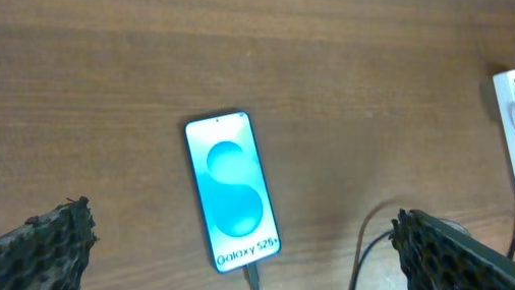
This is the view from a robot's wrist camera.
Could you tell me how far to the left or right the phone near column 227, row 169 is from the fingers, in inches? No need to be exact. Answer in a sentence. The TCP must translate sideways to align with the phone near column 227, row 169, by 1 in to the left.
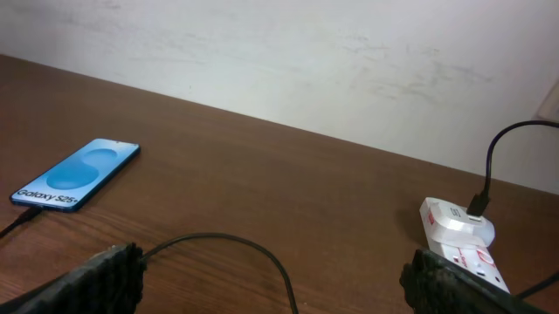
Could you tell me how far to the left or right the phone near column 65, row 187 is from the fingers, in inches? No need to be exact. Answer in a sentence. The TCP must translate sideways to align with the phone near column 65, row 187, by 10 in to the left.
